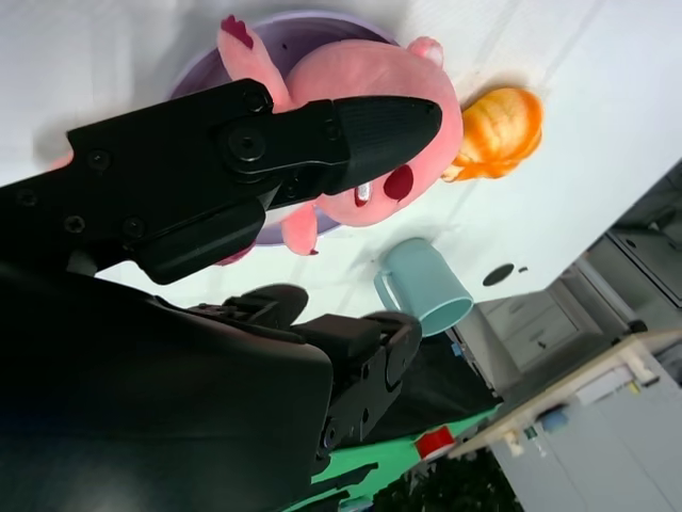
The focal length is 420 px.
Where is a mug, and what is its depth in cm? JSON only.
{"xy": [427, 290], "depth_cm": 45.4}
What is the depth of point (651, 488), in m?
1.78
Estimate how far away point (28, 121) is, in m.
0.24
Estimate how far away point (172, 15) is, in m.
0.23
